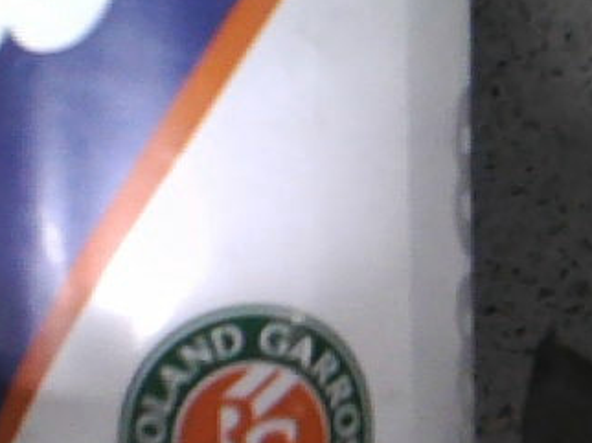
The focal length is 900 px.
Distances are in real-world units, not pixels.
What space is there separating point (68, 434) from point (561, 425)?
0.185 feet

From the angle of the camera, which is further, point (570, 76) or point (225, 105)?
point (570, 76)

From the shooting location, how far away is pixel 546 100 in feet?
0.53

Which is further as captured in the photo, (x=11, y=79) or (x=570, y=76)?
(x=570, y=76)

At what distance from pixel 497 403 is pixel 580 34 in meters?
0.07

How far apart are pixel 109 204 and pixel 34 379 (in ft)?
0.07

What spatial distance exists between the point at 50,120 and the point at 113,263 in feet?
0.06

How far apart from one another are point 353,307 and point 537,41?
0.257 feet

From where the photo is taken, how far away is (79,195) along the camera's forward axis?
0.327ft

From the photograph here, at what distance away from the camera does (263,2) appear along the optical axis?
0.319 feet

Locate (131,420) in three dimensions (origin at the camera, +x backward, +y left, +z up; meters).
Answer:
(-0.101, 0.018, -0.022)

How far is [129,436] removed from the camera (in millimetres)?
101

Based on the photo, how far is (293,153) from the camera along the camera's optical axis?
0.327 ft

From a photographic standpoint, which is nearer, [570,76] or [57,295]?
[57,295]

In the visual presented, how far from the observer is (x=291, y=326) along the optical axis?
0.10 m

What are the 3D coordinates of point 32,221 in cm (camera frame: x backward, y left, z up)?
(-10.2, 3.0, 0.0)

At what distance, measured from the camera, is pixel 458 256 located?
118mm

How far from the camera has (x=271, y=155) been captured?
9.9 cm

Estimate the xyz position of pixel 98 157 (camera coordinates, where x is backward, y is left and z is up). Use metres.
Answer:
(-0.099, 0.022, 0.007)

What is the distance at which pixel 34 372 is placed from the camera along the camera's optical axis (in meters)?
0.10
